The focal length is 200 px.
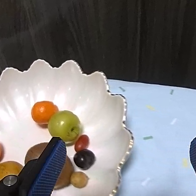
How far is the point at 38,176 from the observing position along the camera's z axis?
86 mm

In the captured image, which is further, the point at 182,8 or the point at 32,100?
the point at 182,8

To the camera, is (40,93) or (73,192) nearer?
(73,192)

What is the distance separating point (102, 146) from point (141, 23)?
455 mm

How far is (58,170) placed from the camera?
0.358ft

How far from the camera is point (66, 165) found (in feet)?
0.792

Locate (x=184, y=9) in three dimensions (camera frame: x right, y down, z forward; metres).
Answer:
(0.199, -0.207, 0.407)

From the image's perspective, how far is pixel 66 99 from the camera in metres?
0.348

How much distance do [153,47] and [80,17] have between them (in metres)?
0.244

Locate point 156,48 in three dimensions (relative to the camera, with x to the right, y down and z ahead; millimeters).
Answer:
(174, -149, 580)

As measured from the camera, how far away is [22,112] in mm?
347

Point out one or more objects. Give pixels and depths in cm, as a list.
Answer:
- small red fruit [82,143]: 28.7 cm
- dark grape [84,158]: 25.8 cm
- white scalloped bowl [45,68]: 34.9 cm
- pale blue cloth [190,121]: 31.1 cm

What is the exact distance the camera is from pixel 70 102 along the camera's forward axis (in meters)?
0.346

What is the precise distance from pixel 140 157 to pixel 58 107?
162mm

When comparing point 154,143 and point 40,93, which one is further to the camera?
point 40,93

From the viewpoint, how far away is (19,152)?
11.72 inches

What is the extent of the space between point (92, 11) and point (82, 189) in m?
0.440

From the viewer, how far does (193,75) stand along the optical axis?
1.562ft
